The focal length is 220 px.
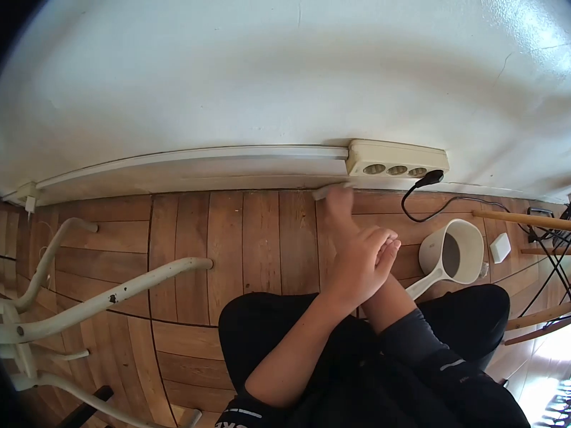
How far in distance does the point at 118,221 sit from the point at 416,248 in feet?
2.586

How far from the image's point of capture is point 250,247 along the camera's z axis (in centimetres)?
47.6

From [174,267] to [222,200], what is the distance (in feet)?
0.721

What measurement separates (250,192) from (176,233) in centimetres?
20.2

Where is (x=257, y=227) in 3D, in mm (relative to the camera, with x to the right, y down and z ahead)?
(-62, 29, 487)

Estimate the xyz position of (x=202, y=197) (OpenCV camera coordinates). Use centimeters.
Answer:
(-19.5, -4.0, 49.4)

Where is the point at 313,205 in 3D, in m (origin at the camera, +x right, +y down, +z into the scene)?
(0.065, -0.019, 0.502)

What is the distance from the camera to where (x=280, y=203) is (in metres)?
0.503

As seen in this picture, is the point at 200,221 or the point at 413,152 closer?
the point at 413,152

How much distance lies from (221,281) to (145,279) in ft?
0.660

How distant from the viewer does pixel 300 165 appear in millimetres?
404

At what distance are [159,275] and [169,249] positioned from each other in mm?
189

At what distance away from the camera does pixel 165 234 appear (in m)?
0.470

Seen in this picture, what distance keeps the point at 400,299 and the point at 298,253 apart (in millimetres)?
248

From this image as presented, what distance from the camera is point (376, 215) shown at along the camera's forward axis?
1.650ft

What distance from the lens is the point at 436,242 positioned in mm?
407

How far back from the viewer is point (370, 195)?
506 mm

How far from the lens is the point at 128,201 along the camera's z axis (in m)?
0.488

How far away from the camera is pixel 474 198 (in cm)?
51.3

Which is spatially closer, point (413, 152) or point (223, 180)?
point (413, 152)
